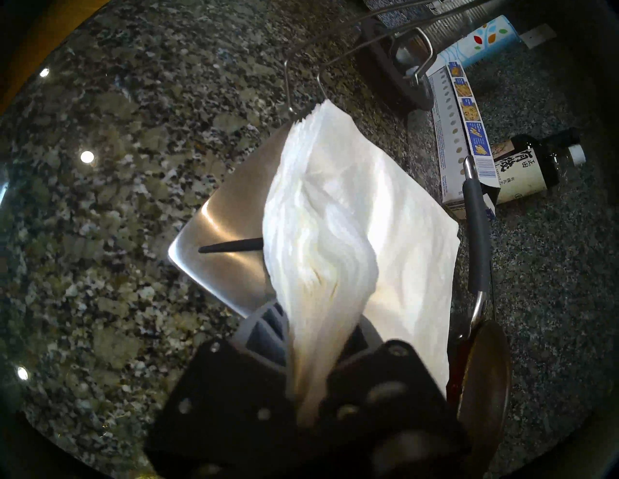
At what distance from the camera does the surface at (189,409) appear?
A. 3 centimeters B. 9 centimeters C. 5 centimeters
C
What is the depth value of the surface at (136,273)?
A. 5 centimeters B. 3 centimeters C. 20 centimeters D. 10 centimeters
D
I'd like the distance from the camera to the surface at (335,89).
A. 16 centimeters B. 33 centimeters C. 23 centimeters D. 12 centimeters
C
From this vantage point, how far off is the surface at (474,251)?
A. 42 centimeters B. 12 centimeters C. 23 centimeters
C
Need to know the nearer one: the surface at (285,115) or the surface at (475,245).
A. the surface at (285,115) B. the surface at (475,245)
A
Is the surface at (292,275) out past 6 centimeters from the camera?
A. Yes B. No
A
